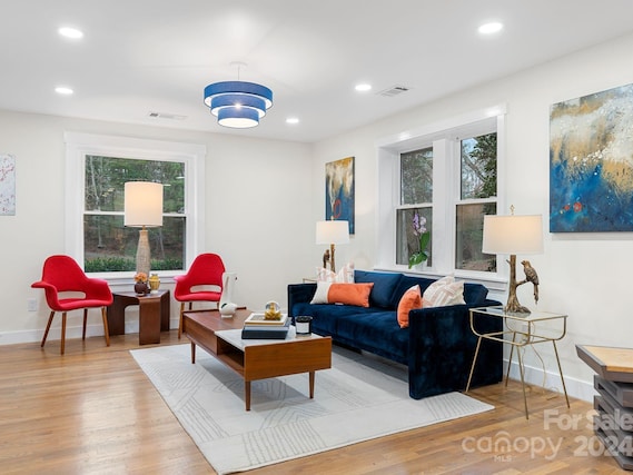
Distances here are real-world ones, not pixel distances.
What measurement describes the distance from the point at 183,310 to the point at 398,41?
3714 millimetres

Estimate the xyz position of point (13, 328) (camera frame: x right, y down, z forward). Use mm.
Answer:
(-3224, 972, 4906)

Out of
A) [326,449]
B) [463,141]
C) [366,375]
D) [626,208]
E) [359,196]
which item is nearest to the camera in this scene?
[326,449]

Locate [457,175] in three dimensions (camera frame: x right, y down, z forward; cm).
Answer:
(138, -61, 463)

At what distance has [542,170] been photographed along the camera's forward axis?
11.9 ft

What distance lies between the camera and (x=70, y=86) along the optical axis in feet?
13.6

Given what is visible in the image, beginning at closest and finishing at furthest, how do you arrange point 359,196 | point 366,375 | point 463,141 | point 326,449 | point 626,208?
1. point 326,449
2. point 626,208
3. point 366,375
4. point 463,141
5. point 359,196

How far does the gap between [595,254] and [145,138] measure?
4.79m

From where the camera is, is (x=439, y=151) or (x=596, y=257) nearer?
(x=596, y=257)

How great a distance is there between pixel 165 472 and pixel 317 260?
14.5ft

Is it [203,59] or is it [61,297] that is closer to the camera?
[203,59]

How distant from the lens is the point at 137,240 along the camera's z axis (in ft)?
18.9

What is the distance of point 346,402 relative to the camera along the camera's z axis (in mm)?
3211

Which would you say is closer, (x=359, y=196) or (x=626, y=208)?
(x=626, y=208)

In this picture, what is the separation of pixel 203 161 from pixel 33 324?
8.75 feet

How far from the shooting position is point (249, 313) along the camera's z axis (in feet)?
14.2

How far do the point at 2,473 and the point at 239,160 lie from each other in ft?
15.0

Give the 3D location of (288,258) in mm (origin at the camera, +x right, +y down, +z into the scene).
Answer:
(-392, 296, 6577)

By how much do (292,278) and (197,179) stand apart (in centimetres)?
188

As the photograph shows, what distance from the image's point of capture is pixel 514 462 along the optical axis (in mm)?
2408

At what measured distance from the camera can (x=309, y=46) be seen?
3326 millimetres

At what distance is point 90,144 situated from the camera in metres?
5.29

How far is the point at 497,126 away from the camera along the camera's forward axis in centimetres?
400
